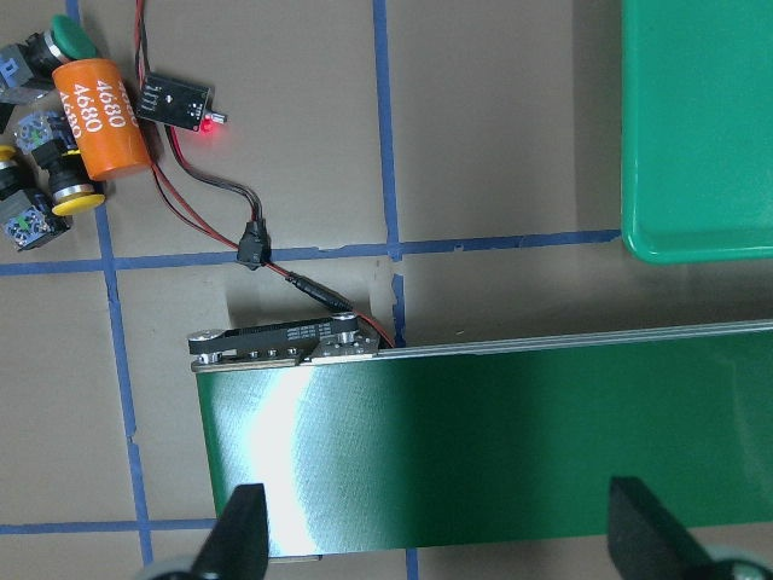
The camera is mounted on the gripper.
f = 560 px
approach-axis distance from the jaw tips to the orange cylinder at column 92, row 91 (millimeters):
274
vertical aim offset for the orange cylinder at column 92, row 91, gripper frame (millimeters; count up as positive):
+179
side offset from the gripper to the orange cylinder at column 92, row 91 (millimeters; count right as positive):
-234
